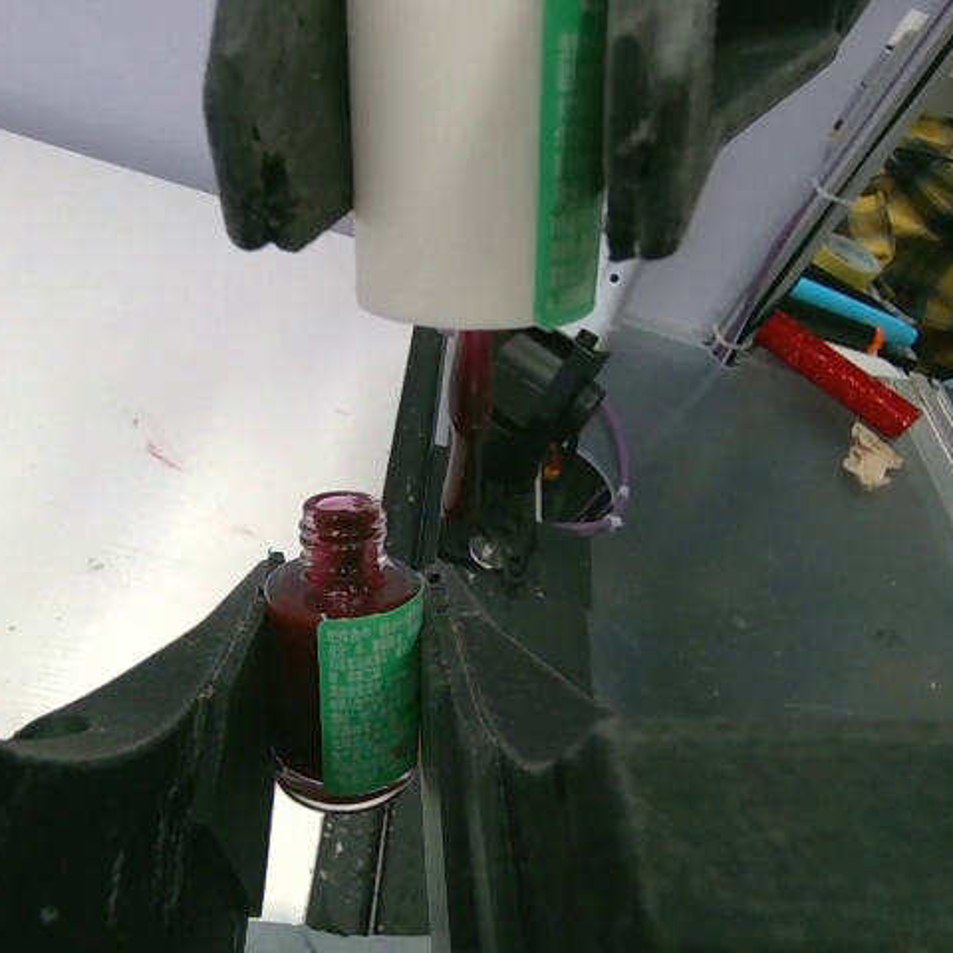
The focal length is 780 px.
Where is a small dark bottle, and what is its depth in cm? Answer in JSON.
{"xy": [344, 604], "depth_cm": 11.2}
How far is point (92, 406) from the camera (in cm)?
54.3
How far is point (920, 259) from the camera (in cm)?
111.5
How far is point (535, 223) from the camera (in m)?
0.073
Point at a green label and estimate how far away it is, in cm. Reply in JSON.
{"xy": [368, 654], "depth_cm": 11.2}
